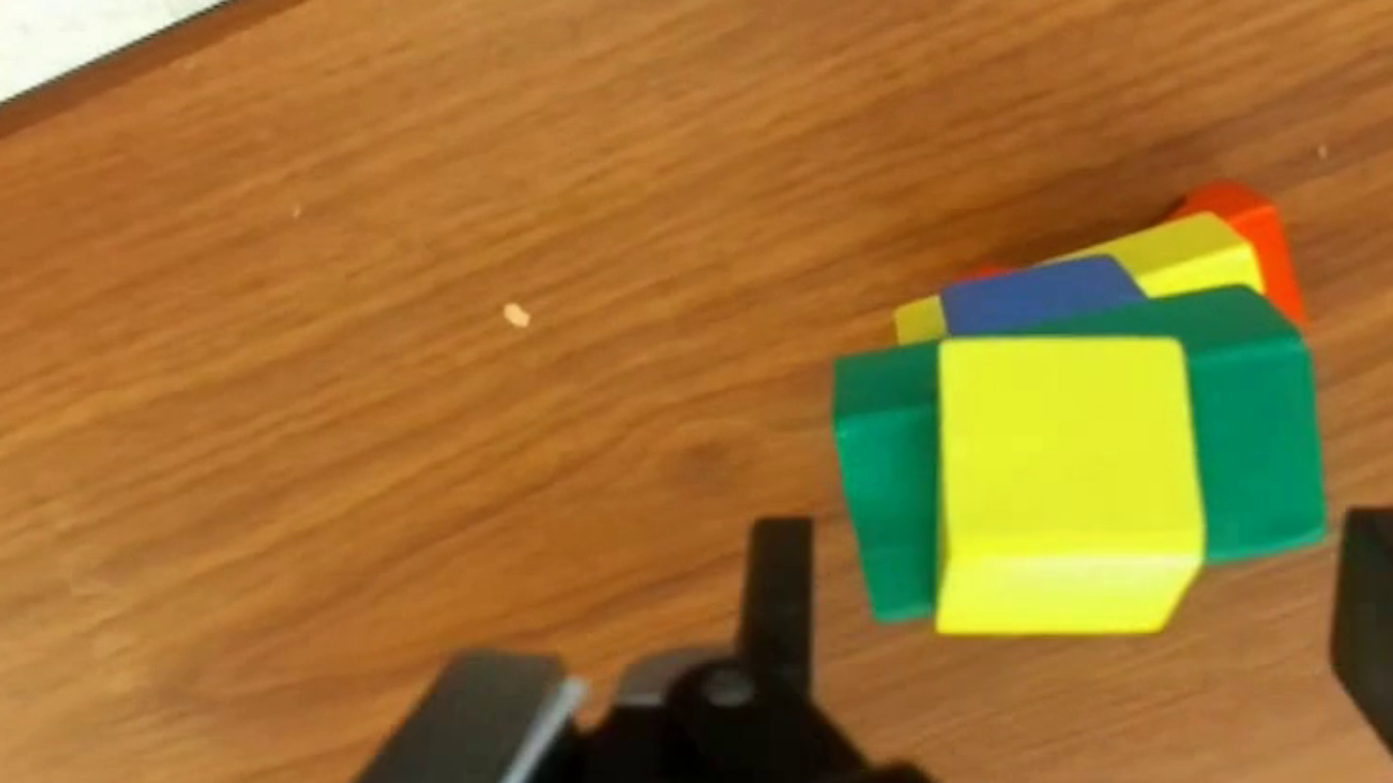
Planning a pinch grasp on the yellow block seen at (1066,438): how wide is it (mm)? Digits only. 30
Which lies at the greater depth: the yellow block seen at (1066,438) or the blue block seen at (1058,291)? blue block
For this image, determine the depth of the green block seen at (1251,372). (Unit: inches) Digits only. 6.7
